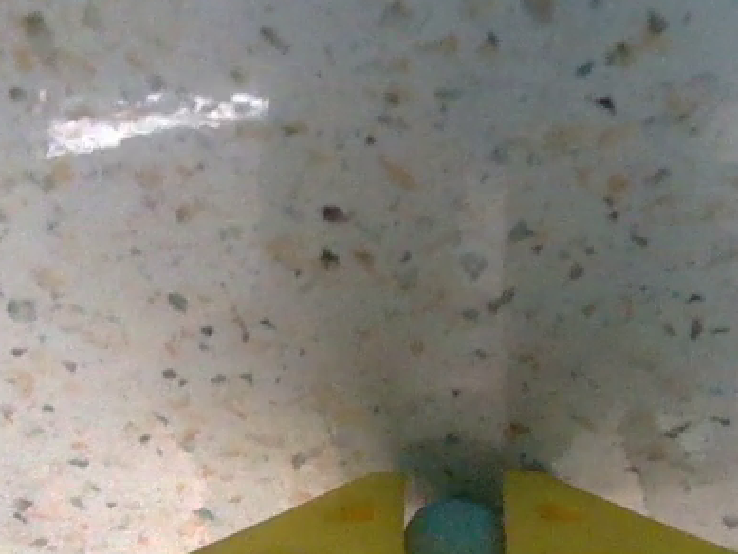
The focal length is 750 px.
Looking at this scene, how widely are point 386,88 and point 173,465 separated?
0.06 metres

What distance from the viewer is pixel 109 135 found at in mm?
68

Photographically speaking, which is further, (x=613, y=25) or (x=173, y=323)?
(x=173, y=323)

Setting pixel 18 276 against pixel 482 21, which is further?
pixel 18 276

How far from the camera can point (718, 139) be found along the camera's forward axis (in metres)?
0.06

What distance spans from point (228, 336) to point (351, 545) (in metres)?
0.03

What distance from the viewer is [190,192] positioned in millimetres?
71

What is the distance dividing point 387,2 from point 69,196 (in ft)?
0.12

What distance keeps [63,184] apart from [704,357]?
0.07 m

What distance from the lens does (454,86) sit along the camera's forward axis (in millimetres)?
60

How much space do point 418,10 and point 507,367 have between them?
0.133ft

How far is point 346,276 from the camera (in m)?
0.07

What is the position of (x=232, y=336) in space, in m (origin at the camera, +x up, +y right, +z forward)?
(-0.006, -0.015, 0.083)

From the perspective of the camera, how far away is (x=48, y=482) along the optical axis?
4.18 inches

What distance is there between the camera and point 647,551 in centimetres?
7.0

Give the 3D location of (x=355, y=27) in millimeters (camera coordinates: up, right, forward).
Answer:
(20, -1, 58)

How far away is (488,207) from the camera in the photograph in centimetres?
6.7

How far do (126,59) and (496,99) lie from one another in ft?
0.10

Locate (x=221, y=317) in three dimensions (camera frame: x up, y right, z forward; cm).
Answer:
(-0.4, -1.5, 8.1)

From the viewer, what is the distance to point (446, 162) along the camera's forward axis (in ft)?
0.21

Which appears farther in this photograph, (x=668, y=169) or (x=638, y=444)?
(x=638, y=444)
